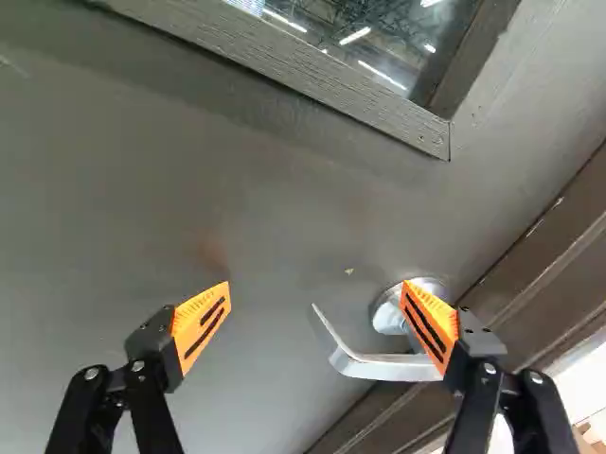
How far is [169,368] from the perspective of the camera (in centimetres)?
11.3

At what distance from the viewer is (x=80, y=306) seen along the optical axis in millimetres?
176

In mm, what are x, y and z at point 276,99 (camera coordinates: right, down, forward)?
(-20, -76, 125)

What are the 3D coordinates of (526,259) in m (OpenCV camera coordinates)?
(0.206, 0.022, 0.213)

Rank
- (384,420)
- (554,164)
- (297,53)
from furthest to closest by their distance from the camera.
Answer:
(384,420) → (554,164) → (297,53)

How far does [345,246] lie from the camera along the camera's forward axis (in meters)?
0.190

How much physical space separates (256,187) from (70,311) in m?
0.184

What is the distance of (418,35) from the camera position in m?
0.130

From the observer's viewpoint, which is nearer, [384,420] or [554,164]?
[554,164]

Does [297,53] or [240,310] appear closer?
[297,53]

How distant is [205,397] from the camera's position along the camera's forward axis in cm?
28.4

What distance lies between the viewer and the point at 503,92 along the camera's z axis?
0.457 feet

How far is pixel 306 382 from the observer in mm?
306

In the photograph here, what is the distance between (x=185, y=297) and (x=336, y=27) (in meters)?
0.215

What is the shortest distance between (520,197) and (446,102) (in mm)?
120

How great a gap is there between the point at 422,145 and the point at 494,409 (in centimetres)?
14.0

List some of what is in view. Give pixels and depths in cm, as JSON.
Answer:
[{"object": "silver lever handle", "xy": [388, 367], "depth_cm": 17.2}]

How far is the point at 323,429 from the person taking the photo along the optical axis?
0.420 m
